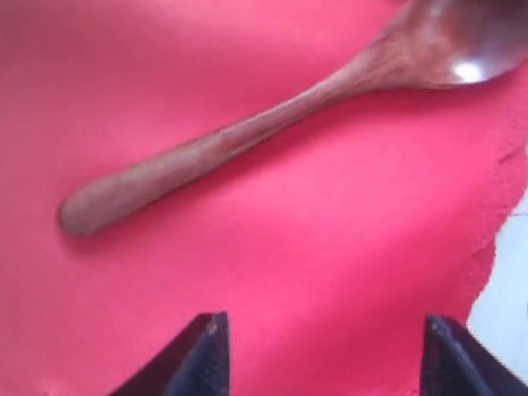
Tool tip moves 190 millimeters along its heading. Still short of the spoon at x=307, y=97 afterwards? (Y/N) N
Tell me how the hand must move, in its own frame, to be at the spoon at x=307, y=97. left: 8 millimeters / up: 39 millimeters / forward: 97 millimeters
